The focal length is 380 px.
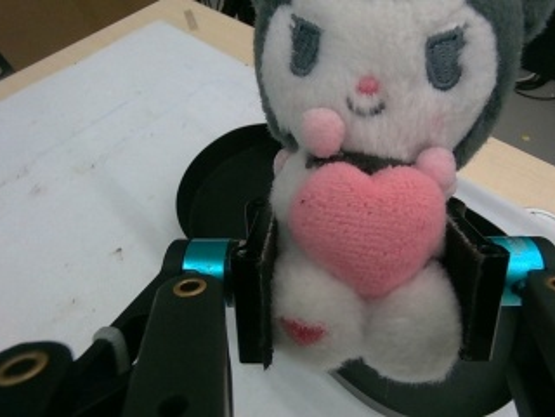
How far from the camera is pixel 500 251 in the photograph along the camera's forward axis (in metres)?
0.069

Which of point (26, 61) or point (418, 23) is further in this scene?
point (26, 61)

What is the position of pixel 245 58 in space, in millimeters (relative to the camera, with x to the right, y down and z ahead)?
(-40, -193, 489)

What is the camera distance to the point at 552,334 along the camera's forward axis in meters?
0.054

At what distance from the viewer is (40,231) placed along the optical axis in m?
0.357

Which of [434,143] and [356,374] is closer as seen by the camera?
[434,143]

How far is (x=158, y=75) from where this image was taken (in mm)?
479

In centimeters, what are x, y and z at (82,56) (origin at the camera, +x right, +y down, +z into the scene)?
(-26.9, -21.1, 54.8)

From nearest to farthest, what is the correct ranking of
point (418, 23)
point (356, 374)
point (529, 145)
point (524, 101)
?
point (418, 23)
point (356, 374)
point (529, 145)
point (524, 101)

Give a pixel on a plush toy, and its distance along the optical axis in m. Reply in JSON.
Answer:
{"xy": [373, 174], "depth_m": 0.076}

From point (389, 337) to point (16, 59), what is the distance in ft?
6.682

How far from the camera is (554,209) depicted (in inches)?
12.44

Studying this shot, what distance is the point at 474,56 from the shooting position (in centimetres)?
6.7

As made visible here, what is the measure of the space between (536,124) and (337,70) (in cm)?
146.3

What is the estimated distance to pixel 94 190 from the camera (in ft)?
1.242

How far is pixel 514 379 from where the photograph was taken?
0.224 ft

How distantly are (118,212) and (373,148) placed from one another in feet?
1.070

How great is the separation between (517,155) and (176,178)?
33.9 cm
